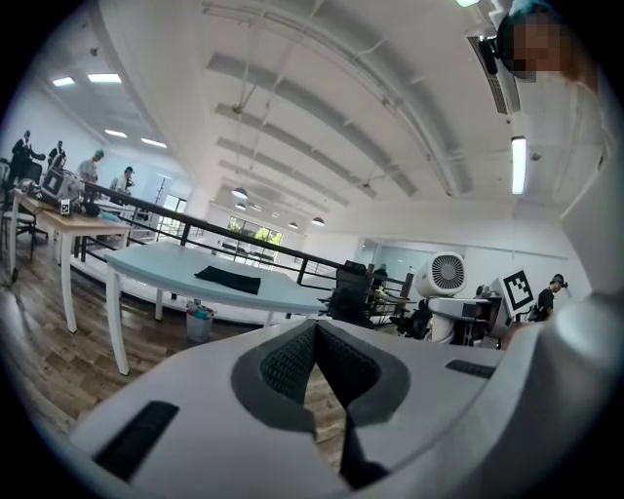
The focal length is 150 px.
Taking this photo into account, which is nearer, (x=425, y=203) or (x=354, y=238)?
(x=425, y=203)

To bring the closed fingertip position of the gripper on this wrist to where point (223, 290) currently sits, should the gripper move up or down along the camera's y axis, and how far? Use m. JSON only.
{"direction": "down", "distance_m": 0.154}

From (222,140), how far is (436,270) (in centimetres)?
615.0

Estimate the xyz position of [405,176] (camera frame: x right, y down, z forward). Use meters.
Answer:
(2.506, -1.948, 3.491)

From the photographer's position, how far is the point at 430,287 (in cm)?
20.3

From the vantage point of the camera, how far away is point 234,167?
5353 millimetres

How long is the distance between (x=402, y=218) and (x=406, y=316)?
11.595 feet

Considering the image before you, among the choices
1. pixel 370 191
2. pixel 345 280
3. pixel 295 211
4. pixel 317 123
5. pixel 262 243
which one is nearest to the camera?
pixel 262 243

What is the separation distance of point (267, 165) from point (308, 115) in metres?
2.685

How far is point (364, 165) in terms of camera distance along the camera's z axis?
377.4 cm

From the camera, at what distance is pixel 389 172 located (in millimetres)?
3349

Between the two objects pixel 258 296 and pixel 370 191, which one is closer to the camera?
pixel 258 296

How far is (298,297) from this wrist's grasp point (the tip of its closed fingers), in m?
0.884

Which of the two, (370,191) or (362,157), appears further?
(370,191)

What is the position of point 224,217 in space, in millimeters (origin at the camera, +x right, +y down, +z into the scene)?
(-4175, -1361, 6181)

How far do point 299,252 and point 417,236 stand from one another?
378.8 centimetres

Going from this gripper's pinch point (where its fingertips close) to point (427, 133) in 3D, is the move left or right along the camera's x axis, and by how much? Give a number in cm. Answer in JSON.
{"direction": "right", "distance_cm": 187.8}

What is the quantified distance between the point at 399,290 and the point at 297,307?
11.867ft

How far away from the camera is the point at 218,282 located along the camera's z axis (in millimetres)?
689

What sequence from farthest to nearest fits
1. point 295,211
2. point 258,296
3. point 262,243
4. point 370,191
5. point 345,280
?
point 295,211 → point 370,191 → point 345,280 → point 262,243 → point 258,296

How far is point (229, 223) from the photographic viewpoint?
623.0cm

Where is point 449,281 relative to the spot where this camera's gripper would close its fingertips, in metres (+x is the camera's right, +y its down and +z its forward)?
(0.209, 0.002, 0.074)

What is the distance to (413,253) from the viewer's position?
5118 millimetres

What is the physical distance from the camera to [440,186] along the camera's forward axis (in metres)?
3.047

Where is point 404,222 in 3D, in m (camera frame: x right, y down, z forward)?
(2.894, -0.788, 4.317)

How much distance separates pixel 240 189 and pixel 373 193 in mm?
4657

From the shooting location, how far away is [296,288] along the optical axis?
114.7cm
